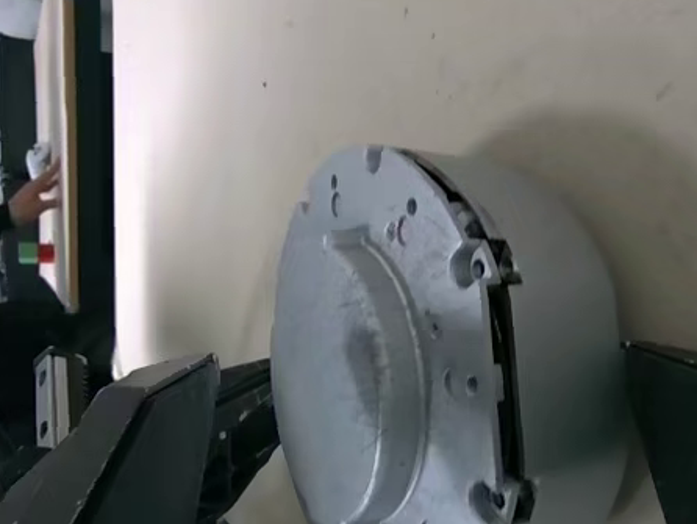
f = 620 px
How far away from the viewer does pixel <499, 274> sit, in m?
0.086 m
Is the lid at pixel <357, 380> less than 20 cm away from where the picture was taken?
Yes
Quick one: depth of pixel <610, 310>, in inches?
3.8 in
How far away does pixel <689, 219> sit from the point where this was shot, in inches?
3.9 in
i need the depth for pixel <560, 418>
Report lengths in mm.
87 mm
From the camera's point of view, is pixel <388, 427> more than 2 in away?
Yes
